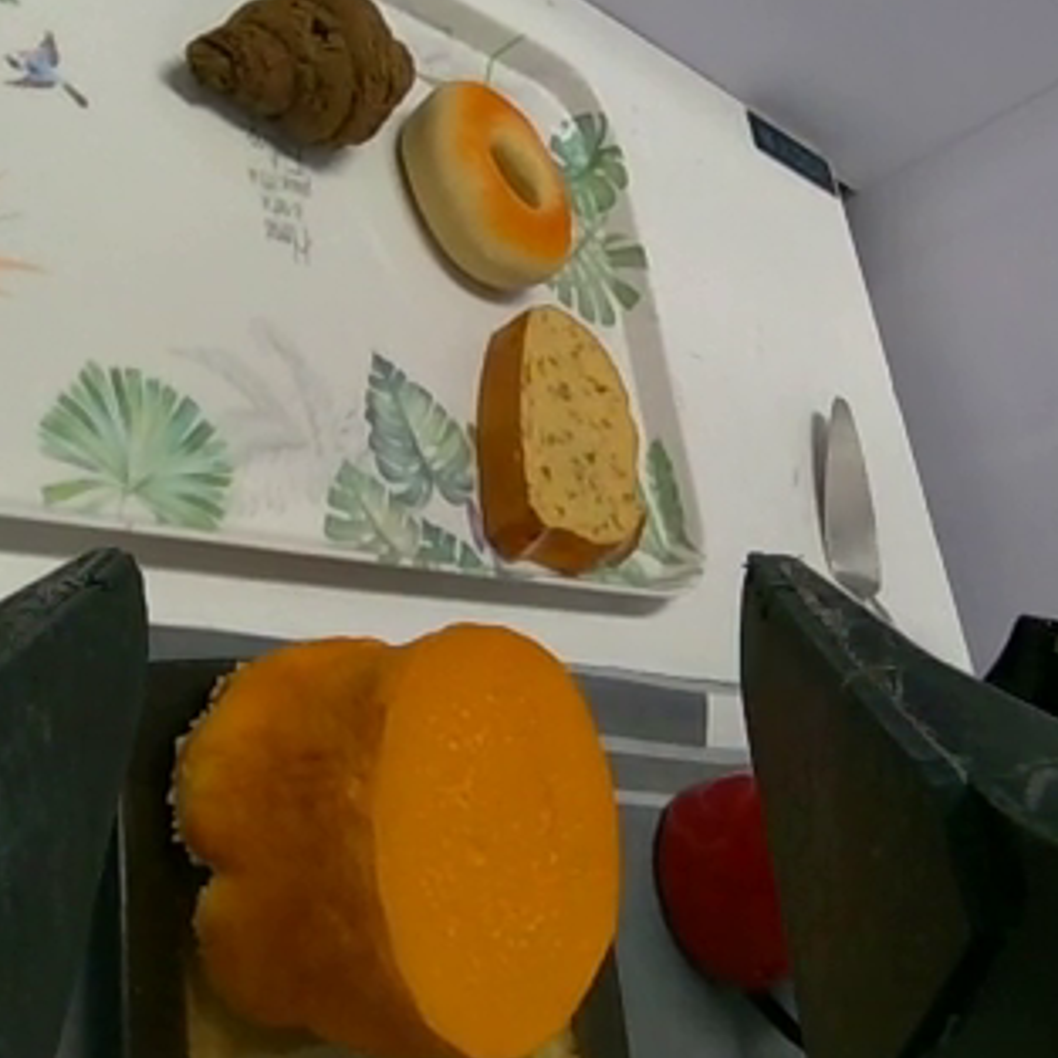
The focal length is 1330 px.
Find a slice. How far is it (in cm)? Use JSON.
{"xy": [559, 427], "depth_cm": 57.0}
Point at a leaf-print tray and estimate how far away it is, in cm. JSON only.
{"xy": [5, 275], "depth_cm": 42.8}
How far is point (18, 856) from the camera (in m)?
0.108
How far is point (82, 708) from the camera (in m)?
0.126
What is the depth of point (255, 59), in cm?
50.6
